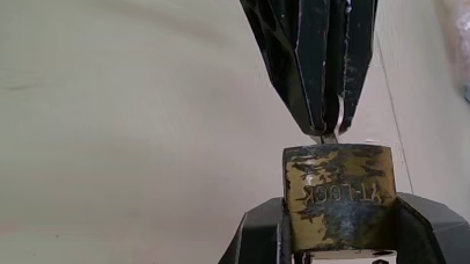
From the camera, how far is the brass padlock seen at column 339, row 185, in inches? I'd estimate 3.8 in.
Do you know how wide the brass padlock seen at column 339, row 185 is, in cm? 2.3 cm
